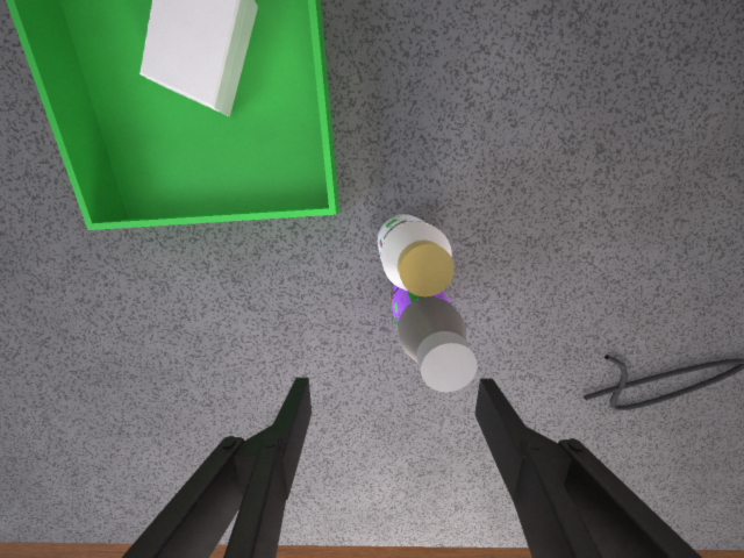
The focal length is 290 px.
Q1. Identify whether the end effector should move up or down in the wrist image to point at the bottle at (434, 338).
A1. up

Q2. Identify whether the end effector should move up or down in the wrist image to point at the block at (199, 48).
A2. up

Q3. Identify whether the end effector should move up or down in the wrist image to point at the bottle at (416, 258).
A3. up

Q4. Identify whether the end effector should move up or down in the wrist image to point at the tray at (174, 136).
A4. up

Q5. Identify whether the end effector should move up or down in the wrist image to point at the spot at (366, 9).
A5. up

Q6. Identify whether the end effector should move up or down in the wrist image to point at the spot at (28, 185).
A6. up

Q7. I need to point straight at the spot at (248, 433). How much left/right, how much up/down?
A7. left: 146 millimeters, down: 155 millimeters

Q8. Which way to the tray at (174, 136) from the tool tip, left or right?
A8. left

